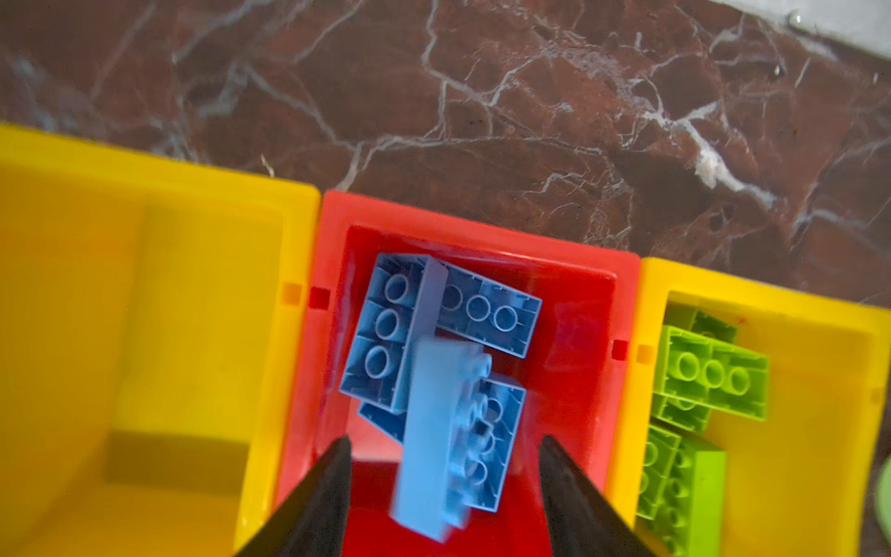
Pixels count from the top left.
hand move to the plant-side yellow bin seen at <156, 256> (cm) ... 15.4 left; 2.1 up; 9.6 forward
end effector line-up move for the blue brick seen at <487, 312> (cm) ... 2.4 right; 0.0 up
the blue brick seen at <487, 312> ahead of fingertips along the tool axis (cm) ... 7.5
